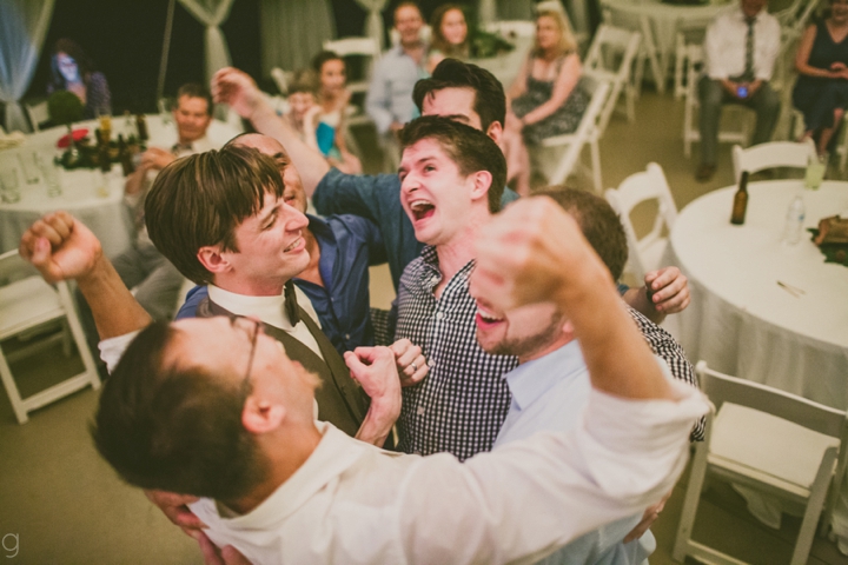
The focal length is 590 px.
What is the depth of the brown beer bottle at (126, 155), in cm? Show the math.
Edge pixels: (122, 135), (123, 174)
Real size ≈ 24.1 cm
Size in the image = √((123 - 122)² + (174 - 135)²) = 39 px
Depth = focal length × real size / size in the image = 590 × 24.1 / 39 = 364.6 cm
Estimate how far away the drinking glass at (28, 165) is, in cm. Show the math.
Edge pixels: (25, 150), (33, 184)
Real size ≈ 22.2 cm
Size in the image = √((33 - 25)² + (184 - 150)²) = 35 px
Depth = focal length × real size / size in the image = 590 × 22.2 / 35 = 374.2 cm
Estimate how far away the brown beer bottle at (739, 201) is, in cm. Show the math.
Edge pixels: (745, 170), (736, 225)
Real size ≈ 25.9 cm
Size in the image = √((745 - 736)² + (225 - 170)²) = 56 px
Depth = focal length × real size / size in the image = 590 × 25.9 / 56 = 272.9 cm
